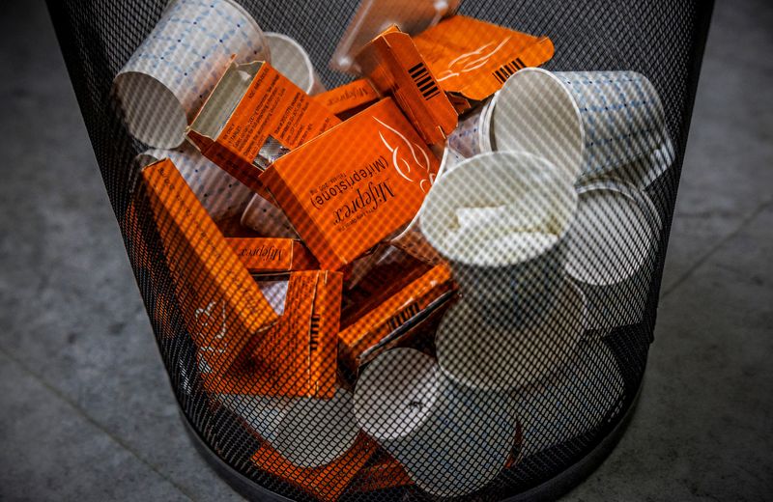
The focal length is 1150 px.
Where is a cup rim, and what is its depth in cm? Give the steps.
Location: (477, 158)
Opposite edges: (425, 236), (564, 178)
Size in the image = √((564 - 425)² + (236 - 178)²) = 151 px
True size ≈ 6.4 cm
Distance = focal length × true size / size in the image = 1150 × 6.4 / 151 = 48.7 cm
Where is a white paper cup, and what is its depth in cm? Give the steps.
Location: (580, 118)
Opposite edges: (495, 114), (663, 122)
Size in the image = √((663 - 495)² + (122 - 114)²) = 168 px
True size ≈ 7.5 cm
Distance = focal length × true size / size in the image = 1150 × 7.5 / 168 = 51.3 cm
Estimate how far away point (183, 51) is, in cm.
53.7
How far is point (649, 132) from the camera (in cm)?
51.6
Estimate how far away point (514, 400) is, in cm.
51.6
